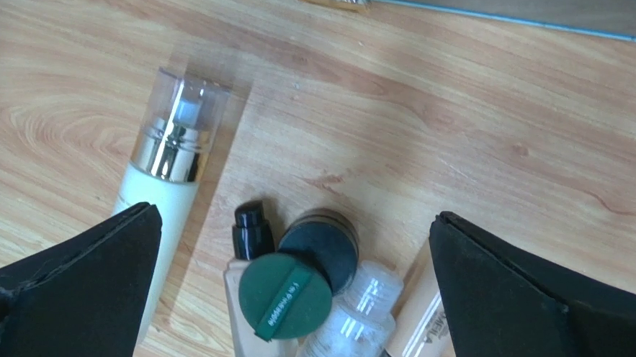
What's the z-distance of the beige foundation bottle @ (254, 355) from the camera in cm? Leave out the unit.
27.2
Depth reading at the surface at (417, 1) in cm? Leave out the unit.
24.7
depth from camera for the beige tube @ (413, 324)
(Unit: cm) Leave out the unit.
26.2
